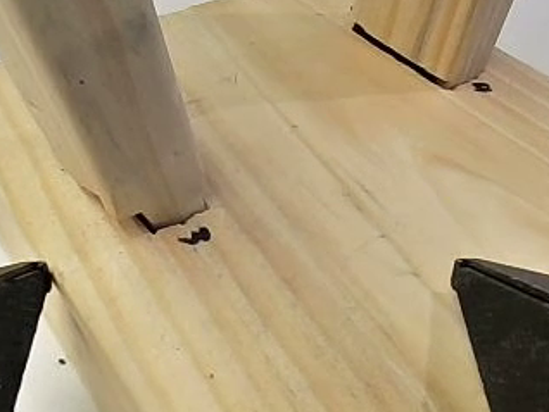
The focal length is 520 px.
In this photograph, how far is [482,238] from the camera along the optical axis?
0.404 feet

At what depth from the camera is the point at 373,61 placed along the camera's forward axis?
0.561ft

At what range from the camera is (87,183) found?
0.110 metres

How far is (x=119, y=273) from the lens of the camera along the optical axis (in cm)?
10.4

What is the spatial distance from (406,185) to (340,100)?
3.6cm

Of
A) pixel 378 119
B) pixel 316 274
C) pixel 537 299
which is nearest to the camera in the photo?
pixel 537 299

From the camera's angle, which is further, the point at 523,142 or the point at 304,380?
the point at 523,142

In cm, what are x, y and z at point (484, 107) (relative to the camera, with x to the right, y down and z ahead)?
(6.3, -2.9, 16.1)

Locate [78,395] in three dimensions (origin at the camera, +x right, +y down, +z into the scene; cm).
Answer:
(-3.7, 3.6, 9.7)

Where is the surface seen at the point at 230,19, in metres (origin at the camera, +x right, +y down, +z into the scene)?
(-0.015, -0.061, 0.176)

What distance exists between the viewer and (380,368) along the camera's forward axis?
0.098 m

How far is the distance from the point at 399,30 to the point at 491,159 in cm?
5.3

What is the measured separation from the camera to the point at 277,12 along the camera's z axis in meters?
0.184

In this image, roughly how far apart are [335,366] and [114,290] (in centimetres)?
4.5

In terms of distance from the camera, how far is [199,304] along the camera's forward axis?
10.1 cm

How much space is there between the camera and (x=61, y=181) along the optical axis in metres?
0.117

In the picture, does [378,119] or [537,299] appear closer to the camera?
[537,299]

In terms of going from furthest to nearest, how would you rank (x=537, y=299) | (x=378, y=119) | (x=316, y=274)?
(x=378, y=119) > (x=316, y=274) > (x=537, y=299)

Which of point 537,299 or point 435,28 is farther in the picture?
point 435,28

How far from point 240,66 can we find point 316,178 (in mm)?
50

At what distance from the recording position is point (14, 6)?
77 mm

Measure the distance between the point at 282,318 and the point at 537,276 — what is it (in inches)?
1.78

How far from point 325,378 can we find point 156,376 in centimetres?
3.1
